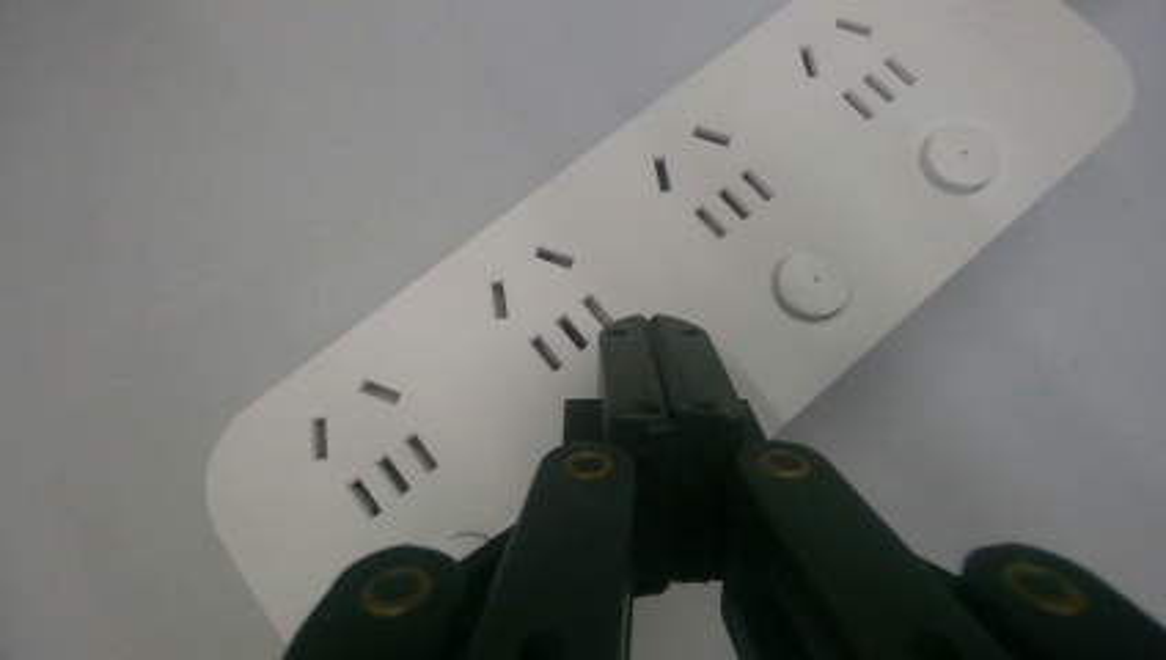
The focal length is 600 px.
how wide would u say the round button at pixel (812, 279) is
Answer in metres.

0.014 m

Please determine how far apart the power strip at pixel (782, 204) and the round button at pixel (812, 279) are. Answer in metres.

0.017 m

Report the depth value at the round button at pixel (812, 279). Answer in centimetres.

11.4 cm

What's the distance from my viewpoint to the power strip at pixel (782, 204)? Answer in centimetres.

12.0 cm

